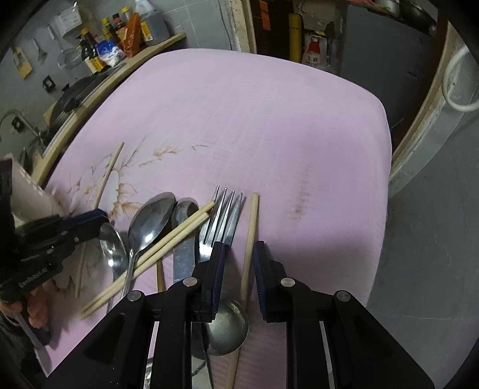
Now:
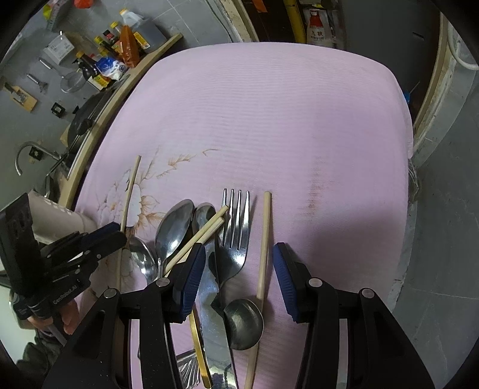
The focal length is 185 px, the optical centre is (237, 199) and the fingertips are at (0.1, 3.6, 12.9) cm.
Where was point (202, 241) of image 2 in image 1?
[182, 235]
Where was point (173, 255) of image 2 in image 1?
[148, 248]
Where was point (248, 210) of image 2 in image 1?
[237, 209]
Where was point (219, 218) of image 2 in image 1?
[204, 213]
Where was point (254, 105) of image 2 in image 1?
[250, 109]
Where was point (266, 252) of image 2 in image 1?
[251, 252]
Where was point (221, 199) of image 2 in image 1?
[210, 194]
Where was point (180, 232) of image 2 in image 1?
[157, 225]
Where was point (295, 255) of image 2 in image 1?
[270, 254]
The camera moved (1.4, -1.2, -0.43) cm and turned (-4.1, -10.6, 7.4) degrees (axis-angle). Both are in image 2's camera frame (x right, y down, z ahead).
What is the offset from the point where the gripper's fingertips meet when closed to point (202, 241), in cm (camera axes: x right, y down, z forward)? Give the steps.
Same point in image 1: (182, 235)
Lens distortion: small
With the camera's turn undone = (182, 235) rotated by (4.1, 10.6, -7.4) degrees = (222, 225)
Shift in x = 222 − 202 = 20 px
Pixels from centre = 222 − 237 = -15 px
Depth = (focal length × move right − pixels from centre × move ahead) ÷ shift = (185 × 1.4 − (-15) × (-0.43)) ÷ 20 = (259 − 6.45) ÷ 20 = 252.55 ÷ 20 = 12.6 cm
Right of the camera = (x − centre x) × depth ÷ focal length = (202 − 237) × 12.6 ÷ 185 = -2.4 cm
Down from the camera = (y − centre y) × depth ÷ focal length = (241 − 199) × 12.6 ÷ 185 = 2.9 cm
From the fingertips = (right, down, depth) − fingertips = (-2.4, 2.9, 12.6) − (0.1, 3.6, 12.9) = (-2.5, -0.7, -0.3) cm
Between the fingers? maybe
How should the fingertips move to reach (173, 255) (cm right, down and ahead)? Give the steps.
Same point in image 1: (148, 248)
Lens distortion: too large to triangulate
Depth by eye ≈ 14.0 cm
Right of the camera ≈ -5.2 cm
Down from the camera ≈ 4.6 cm
From the fingertips = (right, down, depth) − fingertips = (-5.2, 4.6, 14.0) − (0.1, 3.6, 12.9) = (-5.3, 1.0, 1.1) cm
Between the fingers? no
